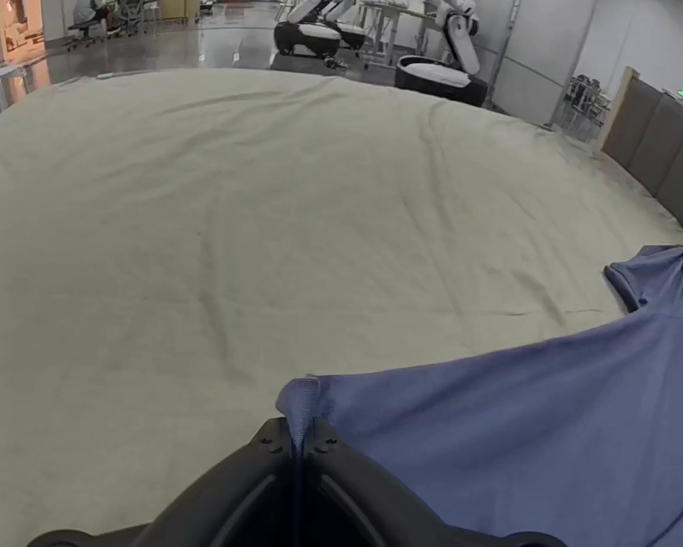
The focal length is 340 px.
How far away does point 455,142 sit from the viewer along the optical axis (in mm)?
583

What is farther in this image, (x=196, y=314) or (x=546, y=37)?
(x=546, y=37)

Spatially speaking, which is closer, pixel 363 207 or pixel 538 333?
pixel 538 333

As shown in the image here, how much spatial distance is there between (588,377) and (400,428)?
0.488 feet

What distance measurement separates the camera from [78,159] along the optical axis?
1.116ft

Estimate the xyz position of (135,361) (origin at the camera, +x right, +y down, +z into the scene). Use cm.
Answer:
(-13.1, 5.7, 18.3)

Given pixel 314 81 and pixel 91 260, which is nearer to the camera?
pixel 91 260

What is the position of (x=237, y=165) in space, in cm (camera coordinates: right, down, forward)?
(-12.1, -12.9, 37.2)

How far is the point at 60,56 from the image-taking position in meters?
3.322

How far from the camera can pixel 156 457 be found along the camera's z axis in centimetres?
14.7

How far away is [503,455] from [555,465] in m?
0.040

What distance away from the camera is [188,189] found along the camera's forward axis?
321 mm

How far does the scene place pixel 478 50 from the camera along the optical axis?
3.053m

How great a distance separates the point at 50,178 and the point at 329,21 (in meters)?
4.934

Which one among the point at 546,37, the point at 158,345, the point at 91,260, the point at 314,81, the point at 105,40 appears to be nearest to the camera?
the point at 158,345

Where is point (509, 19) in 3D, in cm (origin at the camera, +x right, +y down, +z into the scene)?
(175.8, -247.7, 248.0)

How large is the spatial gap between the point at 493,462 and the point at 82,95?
904 millimetres

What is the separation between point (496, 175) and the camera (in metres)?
0.512

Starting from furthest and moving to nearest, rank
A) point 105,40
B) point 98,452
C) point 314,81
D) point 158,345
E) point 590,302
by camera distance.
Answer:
point 105,40 > point 314,81 > point 590,302 > point 158,345 > point 98,452

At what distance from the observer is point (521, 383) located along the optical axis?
18.2cm

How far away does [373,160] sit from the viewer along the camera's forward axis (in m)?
0.442

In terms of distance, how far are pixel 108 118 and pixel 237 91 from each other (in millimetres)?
259

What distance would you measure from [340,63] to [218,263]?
11.348ft
